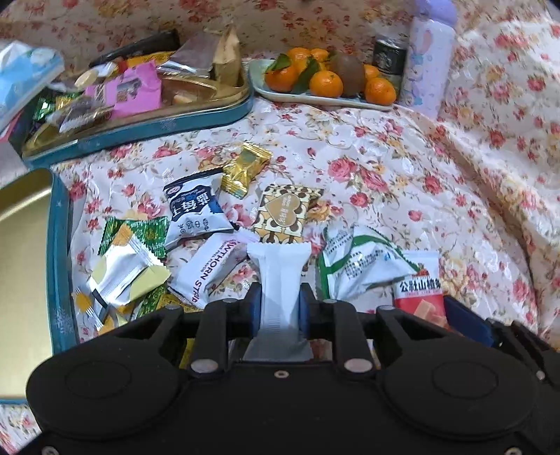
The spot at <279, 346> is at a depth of 0.13 m.
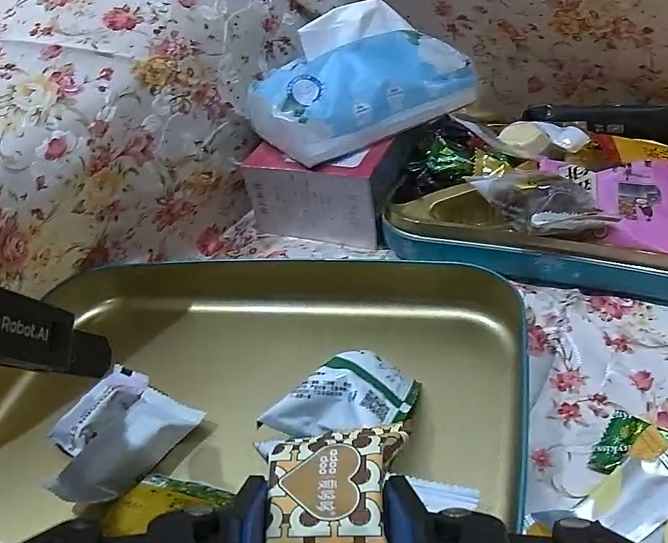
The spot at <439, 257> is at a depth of 0.33 m.
